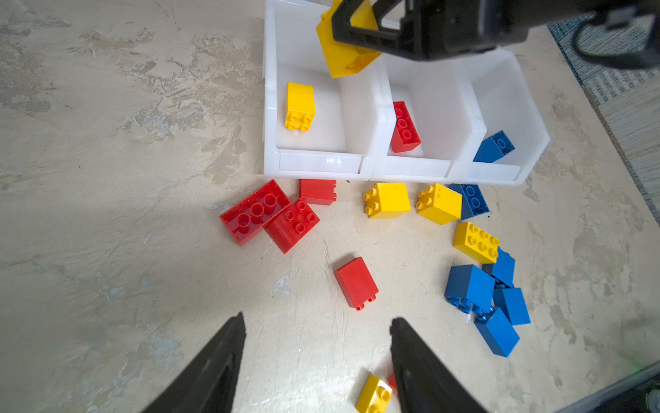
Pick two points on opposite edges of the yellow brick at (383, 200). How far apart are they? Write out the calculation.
Physical size: about 5.0 cm
Edges: (365, 201), (409, 199)
Apparent size = sqrt((409 - 365)^2 + (201 - 199)^2) = 44 px
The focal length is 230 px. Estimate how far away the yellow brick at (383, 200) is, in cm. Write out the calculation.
Distance from the camera = focal length * physical size / apparent size = 230 * 5.0 / 44 = 26.1 cm
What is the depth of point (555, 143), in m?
0.431
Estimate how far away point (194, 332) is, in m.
0.201
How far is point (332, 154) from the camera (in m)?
0.241
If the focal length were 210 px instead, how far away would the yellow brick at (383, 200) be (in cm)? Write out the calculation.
Distance from the camera = focal length * physical size / apparent size = 210 * 5.0 / 44 = 23.9 cm
